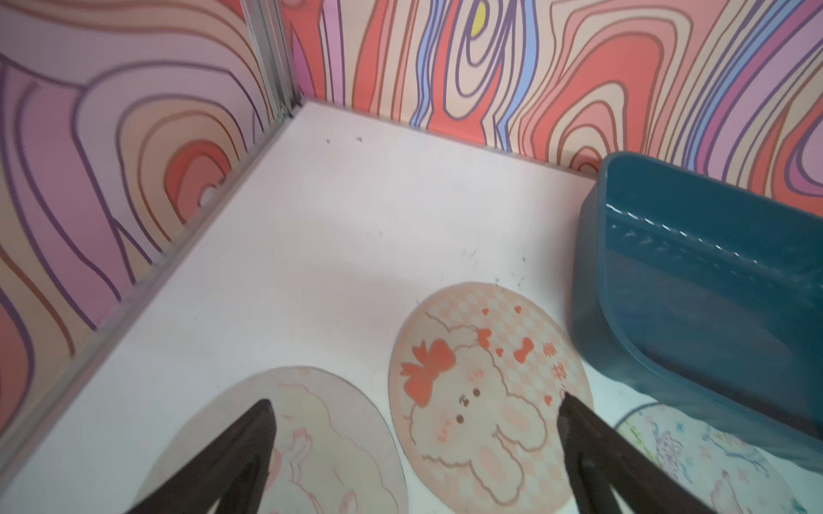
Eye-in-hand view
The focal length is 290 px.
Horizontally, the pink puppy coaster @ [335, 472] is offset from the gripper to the left.
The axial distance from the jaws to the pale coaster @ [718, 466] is 7.4 cm.
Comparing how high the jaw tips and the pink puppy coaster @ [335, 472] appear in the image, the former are higher.
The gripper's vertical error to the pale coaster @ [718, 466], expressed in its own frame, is 16.7 cm down.
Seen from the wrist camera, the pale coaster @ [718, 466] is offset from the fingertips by 25.2 cm to the right.
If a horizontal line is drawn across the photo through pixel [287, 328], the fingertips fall below it.
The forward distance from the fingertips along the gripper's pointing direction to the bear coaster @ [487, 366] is 12.3 cm.
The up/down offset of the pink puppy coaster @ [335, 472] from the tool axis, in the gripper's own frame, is 13.6 cm down.
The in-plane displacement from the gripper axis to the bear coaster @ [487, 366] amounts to 6.6 cm to the right and 11.2 cm down.
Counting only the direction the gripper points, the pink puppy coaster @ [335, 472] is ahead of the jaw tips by 5.5 cm.
